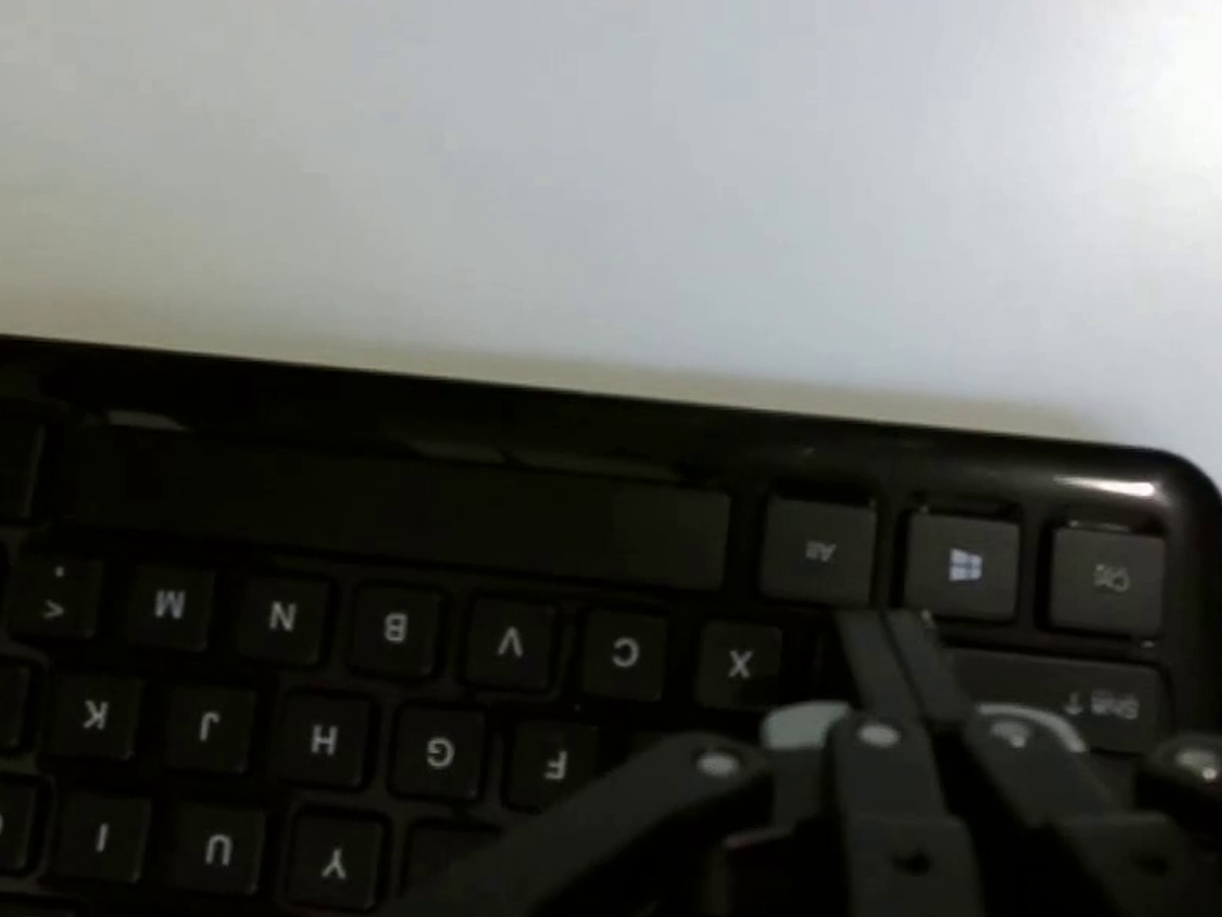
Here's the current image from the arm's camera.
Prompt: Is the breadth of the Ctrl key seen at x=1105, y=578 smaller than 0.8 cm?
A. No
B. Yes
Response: A

